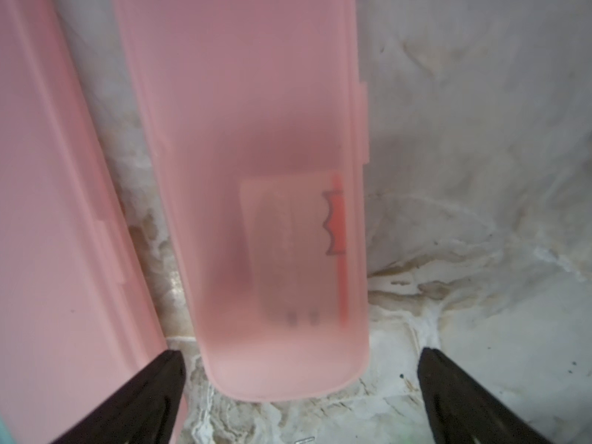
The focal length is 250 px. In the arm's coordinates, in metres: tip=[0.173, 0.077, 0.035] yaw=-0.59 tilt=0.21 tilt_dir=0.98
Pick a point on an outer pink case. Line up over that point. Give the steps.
Outer pink case: pixel (56, 333)
Where the gripper would land: (304, 314)
Error right in the image ≈ -0.120 m
Error up in the image ≈ -0.007 m
Image right, in the arm's axes = (cos(yaw), sin(yaw)) = (cos(-0.59), sin(-0.59)) = (0.831, -0.556)
Image up, in the arm's axes = (-sin(yaw), cos(yaw)) = (0.556, 0.831)
Move = error right × image right + error up × image up = -0.120 × (0.831, -0.556) + (-0.007) × (0.556, 0.831) = (-0.104, 0.061) m
Target = tip + move = (0.173, 0.077) + (-0.104, 0.061) = (0.069, 0.138) m
Length of the move = √((-0.104)² + 0.061²) = 0.121 m
Lined up to begin with (within 0.02 m)? 0.121 ≥ 0.02, so no
